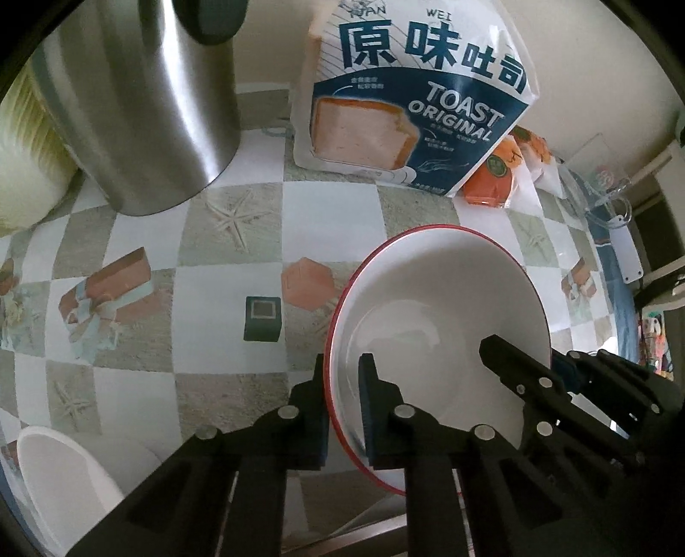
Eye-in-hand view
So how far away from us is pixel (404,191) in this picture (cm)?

18.1 centimeters

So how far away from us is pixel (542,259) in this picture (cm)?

20.0 centimeters

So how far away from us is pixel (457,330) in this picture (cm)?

14.8 centimeters

